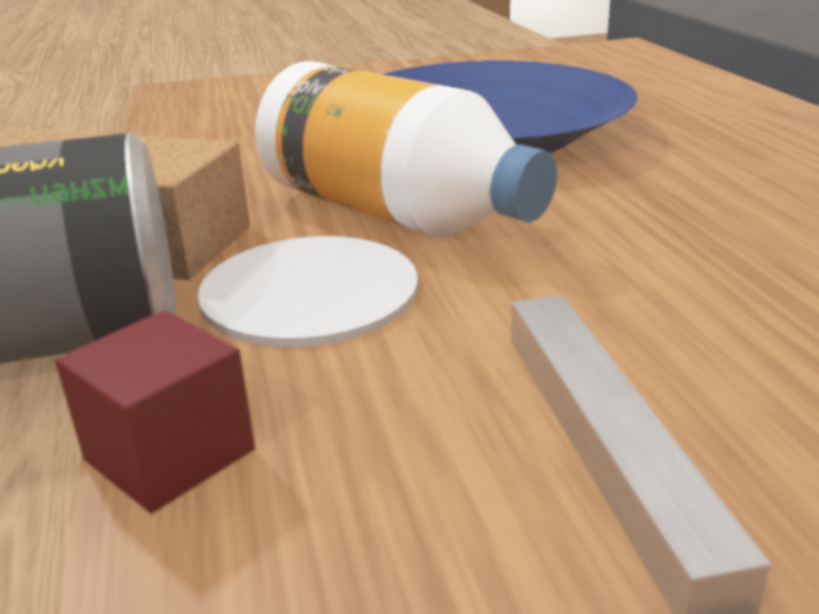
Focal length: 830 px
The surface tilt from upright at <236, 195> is 0 deg.
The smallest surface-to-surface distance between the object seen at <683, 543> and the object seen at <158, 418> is 9.2 cm.
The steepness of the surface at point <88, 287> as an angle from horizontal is 90 deg.
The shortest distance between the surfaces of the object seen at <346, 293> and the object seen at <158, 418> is 4.1 cm.
